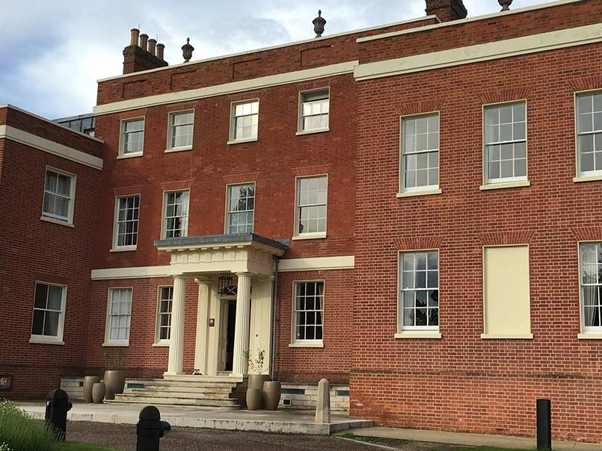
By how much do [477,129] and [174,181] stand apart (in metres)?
11.4

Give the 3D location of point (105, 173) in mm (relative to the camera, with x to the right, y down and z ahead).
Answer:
(-6636, -1767, 27682)

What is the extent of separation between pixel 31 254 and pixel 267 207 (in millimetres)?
7473

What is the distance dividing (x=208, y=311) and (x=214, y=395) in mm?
3262

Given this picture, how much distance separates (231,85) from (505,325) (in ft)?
41.8

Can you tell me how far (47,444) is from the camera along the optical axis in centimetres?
1013

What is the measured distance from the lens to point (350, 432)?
16281 millimetres

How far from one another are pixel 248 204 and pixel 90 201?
5.85 meters

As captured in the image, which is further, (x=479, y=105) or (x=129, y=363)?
(x=129, y=363)

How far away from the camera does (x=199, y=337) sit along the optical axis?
24.0 metres

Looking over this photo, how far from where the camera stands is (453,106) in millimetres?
18716

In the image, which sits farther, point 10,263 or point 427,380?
point 10,263

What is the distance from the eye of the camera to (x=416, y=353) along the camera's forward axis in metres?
18.0

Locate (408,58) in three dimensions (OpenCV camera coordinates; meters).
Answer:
(2.56, -3.98, 19.32)

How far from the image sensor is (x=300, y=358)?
2286 cm

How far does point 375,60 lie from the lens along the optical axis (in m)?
19.8

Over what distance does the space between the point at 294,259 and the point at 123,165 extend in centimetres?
758

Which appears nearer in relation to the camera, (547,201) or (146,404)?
(547,201)

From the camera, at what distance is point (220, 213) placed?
25272mm

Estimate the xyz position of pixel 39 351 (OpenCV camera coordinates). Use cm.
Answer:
(-802, 386, 2491)

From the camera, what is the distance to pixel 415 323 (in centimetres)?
1829
